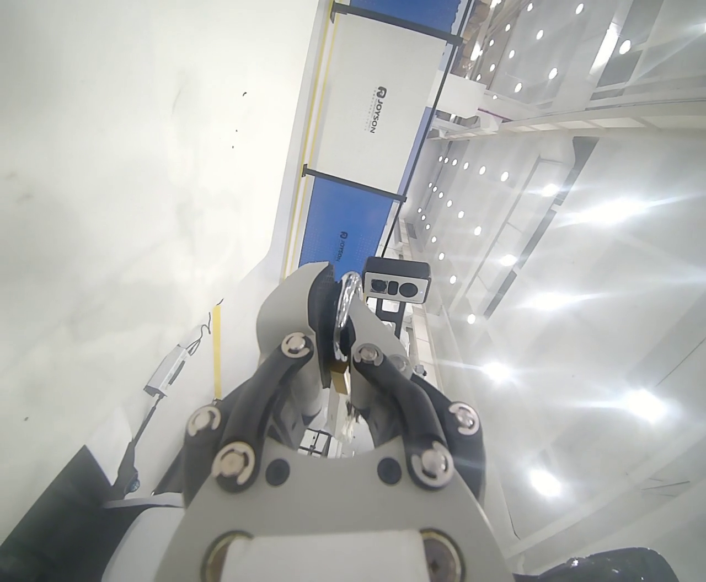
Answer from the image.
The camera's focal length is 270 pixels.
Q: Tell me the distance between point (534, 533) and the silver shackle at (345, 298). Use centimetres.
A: approximately 578 centimeters
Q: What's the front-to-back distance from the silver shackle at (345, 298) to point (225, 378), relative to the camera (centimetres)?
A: approximately 231 centimeters
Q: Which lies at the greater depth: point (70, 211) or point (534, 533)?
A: point (534, 533)
